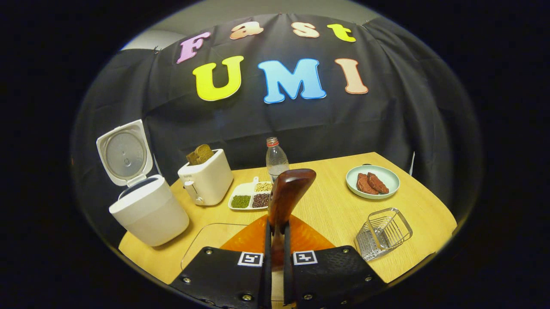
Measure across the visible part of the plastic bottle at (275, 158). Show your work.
Physical size ≈ 5.6 cm
Endpoints: (266, 161), (286, 156)
Apparent size = sqrt((286 - 266)^2 + (161 - 156)^2) = 21 px
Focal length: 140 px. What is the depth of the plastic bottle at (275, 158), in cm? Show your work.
Depth = focal length * physical size / apparent size = 140 * 5.6 / 21 = 37.3 cm
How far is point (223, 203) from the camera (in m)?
0.452
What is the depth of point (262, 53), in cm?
58.9
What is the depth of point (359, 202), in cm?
34.9
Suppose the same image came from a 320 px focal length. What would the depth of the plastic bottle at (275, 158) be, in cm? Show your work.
Depth = focal length * physical size / apparent size = 320 * 5.6 / 21 = 85.3 cm
